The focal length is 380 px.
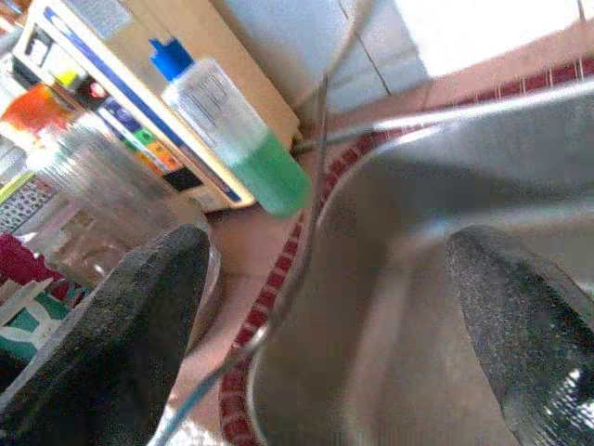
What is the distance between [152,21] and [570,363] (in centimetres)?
40.5

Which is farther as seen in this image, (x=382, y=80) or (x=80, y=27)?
(x=382, y=80)

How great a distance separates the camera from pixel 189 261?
87 millimetres

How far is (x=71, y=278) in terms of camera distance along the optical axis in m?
0.49

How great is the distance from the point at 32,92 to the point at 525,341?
0.46 metres

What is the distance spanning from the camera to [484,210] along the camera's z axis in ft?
1.31

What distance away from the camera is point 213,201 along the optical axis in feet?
1.49

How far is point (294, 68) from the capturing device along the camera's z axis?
18.53 inches

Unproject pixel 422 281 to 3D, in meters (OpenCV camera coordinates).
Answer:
(0.144, 0.071, 0.423)

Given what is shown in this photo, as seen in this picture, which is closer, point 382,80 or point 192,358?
point 192,358

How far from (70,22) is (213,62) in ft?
0.41

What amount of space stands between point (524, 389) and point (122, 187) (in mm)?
443

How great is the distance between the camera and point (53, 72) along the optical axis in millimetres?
392

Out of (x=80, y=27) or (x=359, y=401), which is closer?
(x=80, y=27)

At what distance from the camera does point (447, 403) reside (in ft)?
1.09

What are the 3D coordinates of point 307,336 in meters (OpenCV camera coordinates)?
(0.011, 0.110, 0.348)

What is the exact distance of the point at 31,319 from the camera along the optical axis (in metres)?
0.45

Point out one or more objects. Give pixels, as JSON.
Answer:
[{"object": "thin bent wire-like utensil", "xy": [312, 213]}]
